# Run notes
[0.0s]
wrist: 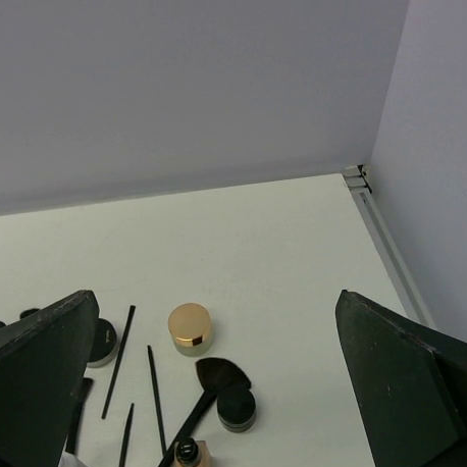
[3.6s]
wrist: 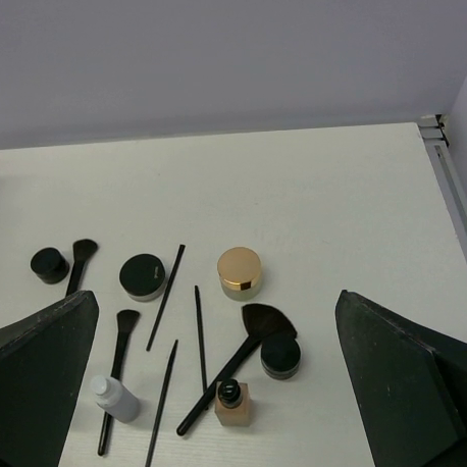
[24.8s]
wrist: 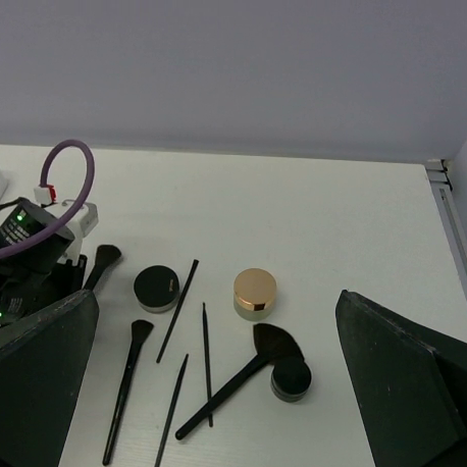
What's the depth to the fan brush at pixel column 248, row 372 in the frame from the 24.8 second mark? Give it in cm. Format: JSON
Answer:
{"result_cm": 49.0}
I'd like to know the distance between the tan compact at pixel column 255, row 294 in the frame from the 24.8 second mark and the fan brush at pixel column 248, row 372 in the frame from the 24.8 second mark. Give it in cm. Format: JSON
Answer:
{"result_cm": 9.6}
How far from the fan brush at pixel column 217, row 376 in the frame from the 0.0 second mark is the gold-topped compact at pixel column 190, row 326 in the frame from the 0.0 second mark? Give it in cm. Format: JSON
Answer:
{"result_cm": 7.2}
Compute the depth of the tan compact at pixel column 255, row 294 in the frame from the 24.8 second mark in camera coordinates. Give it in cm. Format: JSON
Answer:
{"result_cm": 51.2}
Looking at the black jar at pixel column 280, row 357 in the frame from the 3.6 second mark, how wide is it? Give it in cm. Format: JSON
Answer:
{"result_cm": 4.4}
